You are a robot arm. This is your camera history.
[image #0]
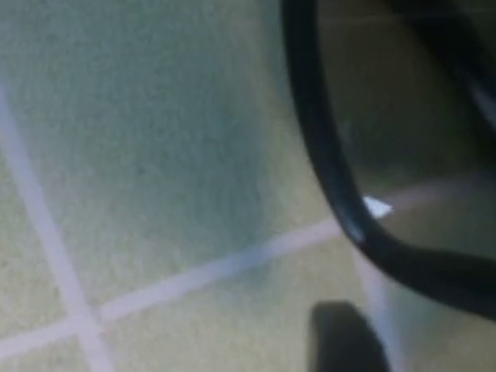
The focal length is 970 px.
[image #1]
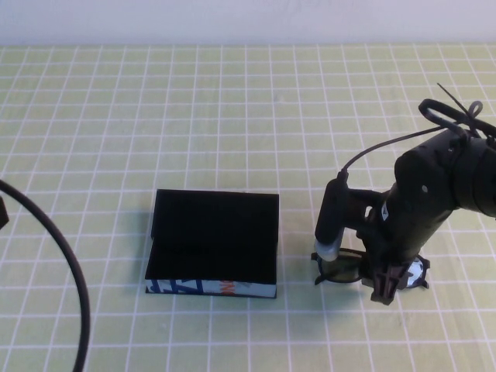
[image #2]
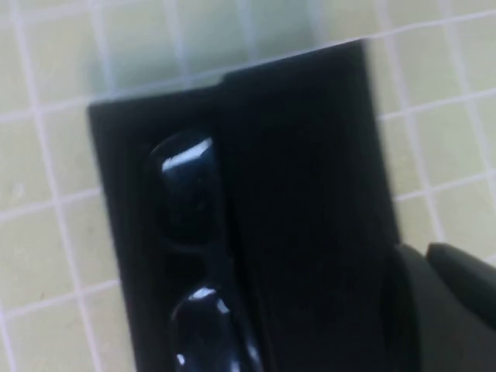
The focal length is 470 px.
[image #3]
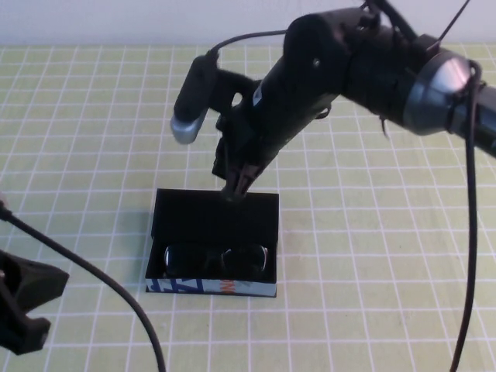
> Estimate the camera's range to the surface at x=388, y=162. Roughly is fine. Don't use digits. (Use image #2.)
thirty centimetres
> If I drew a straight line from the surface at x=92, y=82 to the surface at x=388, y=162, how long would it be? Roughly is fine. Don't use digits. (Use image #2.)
eighteen centimetres
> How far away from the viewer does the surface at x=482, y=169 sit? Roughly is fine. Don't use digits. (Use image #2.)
thirty centimetres
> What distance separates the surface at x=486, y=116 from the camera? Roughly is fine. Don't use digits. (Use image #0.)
fourteen centimetres
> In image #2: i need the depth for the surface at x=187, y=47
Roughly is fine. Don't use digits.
twenty-eight centimetres
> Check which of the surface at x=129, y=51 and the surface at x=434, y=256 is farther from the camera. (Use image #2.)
the surface at x=129, y=51
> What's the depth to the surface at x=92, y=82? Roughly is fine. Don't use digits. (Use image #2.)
twenty-eight centimetres
